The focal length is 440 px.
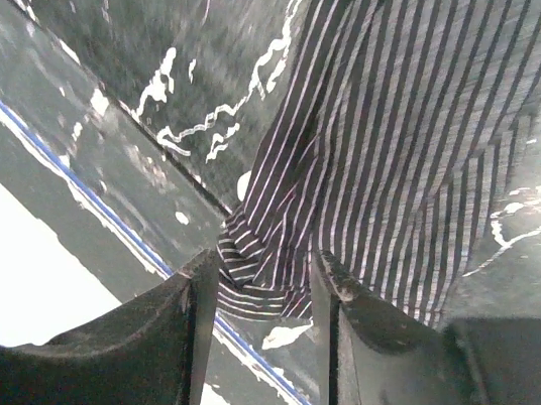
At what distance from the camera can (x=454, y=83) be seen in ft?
0.534

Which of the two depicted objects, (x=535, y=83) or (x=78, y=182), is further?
(x=78, y=182)

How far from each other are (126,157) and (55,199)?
2.98 inches

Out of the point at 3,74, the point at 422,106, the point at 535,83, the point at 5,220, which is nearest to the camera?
the point at 535,83

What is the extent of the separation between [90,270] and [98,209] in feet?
0.183

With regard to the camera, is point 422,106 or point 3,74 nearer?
point 422,106

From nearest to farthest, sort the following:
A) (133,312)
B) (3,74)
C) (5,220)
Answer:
(133,312) < (3,74) < (5,220)

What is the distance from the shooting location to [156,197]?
24.9 cm

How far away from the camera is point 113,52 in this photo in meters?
0.217

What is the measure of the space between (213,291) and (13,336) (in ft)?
1.107

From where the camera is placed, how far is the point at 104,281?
0.989 ft

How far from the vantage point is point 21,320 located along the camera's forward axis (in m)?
0.376

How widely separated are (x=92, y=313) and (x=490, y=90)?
297 millimetres

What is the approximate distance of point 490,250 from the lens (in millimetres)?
180

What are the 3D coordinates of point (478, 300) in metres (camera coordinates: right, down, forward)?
(0.093, 0.044, 0.192)

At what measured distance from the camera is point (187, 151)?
8.83 inches

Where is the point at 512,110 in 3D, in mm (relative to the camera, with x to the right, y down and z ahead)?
(89, -34, 158)

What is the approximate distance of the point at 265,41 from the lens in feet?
0.598

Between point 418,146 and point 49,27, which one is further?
point 49,27

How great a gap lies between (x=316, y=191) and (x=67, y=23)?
0.150m

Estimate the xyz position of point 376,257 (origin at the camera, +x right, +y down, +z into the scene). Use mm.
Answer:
(51, 27, 209)

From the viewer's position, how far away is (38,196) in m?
0.291

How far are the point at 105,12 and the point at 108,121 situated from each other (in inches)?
2.19
